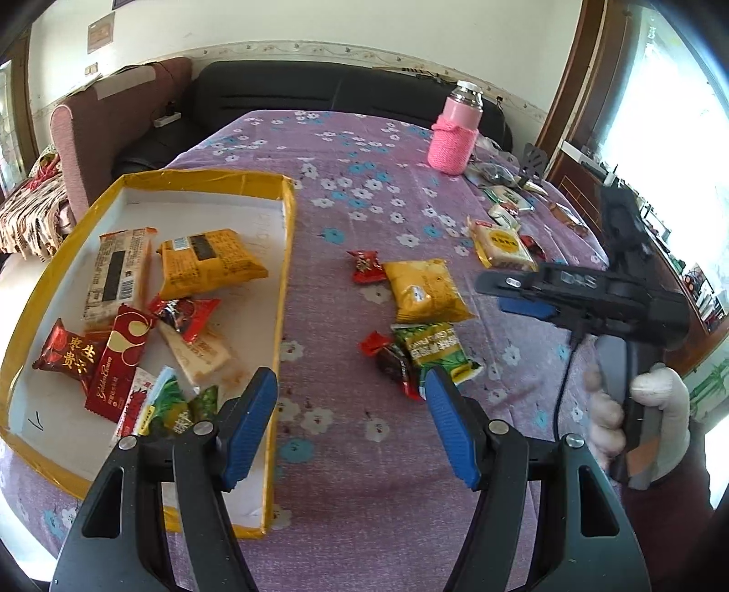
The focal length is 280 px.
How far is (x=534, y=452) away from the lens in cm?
6.0

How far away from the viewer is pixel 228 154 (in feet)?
1.215

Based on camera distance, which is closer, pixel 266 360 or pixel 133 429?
pixel 133 429

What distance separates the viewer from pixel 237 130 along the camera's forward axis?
0.457 m

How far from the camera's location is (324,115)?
58.2 cm

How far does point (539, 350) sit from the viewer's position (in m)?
0.244

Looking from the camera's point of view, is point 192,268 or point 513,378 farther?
point 513,378

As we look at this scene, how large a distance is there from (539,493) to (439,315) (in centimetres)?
18.3

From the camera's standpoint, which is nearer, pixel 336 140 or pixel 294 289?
pixel 294 289

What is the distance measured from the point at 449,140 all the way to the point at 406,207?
20.3 centimetres

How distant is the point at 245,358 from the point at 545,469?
18.6 cm

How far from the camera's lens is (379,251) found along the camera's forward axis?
0.293 meters

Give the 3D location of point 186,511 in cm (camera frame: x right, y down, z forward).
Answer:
(-3.8, 4.9, 4.2)

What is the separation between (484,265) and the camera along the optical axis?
31.3 cm

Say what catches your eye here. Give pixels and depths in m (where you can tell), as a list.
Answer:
- yellow-rimmed tray [281,283]
- pink bottle [456,132]: 0.406 m
- small red candy [365,267]: 0.257 m
- green packet [433,351]: 0.199 m
- dark red candy [392,364]: 0.200 m
- yellow cracker packet [424,292]: 0.231 m

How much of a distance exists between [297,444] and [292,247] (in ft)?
0.605

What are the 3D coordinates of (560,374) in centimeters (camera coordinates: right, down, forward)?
(22.0, 8.0, 22.8)

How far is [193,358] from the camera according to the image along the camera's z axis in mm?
167
